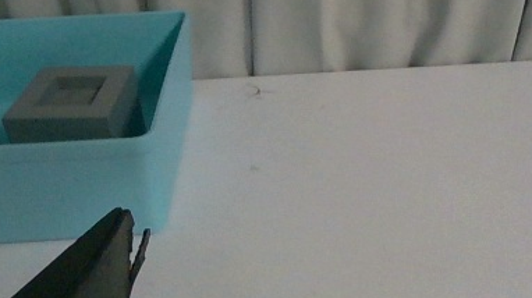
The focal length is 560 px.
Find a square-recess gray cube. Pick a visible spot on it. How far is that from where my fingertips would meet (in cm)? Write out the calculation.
Where the fingertips would meet: pixel (334, 213), depth ≈ 10.0 cm
Square-recess gray cube: pixel (71, 102), depth ≈ 48.7 cm
Forward = object depth - fingertip depth = 48.7 - 10.0 = 38.7 cm
Right of the fingertips ≈ -20.1 cm
Down from the fingertips ≈ -1.1 cm
Straight-line distance = √(forward² + right² + down²) = √(38.7² + (-20.1)² + (-1.1)²) = 43.6 cm
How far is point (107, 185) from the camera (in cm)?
42.1
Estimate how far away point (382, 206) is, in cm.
48.5
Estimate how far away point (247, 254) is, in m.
0.443
